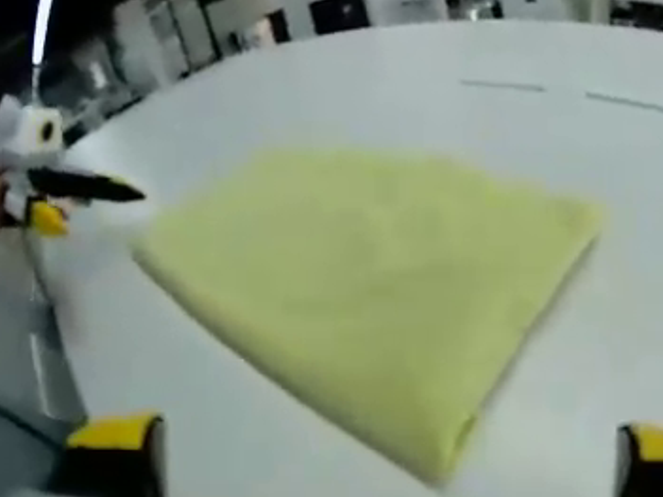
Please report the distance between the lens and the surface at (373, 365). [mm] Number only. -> 194
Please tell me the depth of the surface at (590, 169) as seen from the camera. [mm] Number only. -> 271
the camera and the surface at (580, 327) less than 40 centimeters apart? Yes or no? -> yes
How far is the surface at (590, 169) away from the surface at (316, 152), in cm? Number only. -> 27.8
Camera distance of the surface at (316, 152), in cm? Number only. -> 42.5
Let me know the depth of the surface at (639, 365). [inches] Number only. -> 5.6
